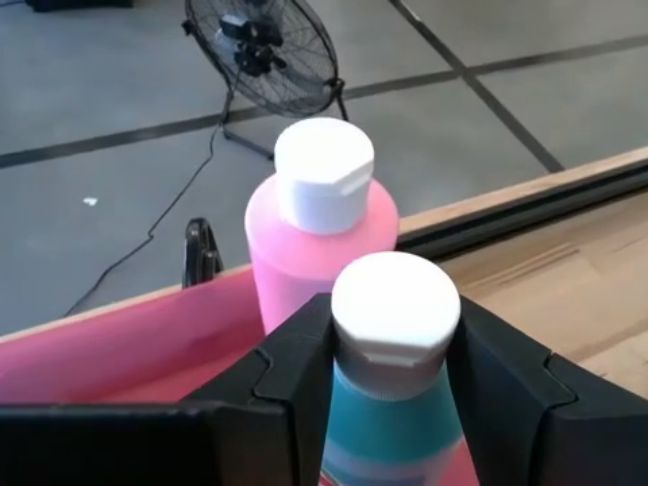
Q: How far does the camera sit from pixel <431, 197>? No need to be exact. Don't use digits.
A: five feet
Q: How far does the camera sit from pixel <597, 76>? No need to be exact. Don't use digits.
A: seven feet
Q: How far does the camera sit from pixel <240, 81>? No need to be exact. Don't use digits.
A: five feet
Q: How far does the camera sit from pixel <596, 176>? No need to be exact. Don't use digits.
A: one foot
Q: How far does the camera sit from pixel <135, 72>? No need to be exact. Don't use digits.
A: six feet
Q: How far does the camera sit from pixel <465, 85>? No need to be exact. Don't use digits.
A: six feet
Q: please estimate depth for pixel <130, 145>
No need to be exact. Don't use digits.
A: five feet
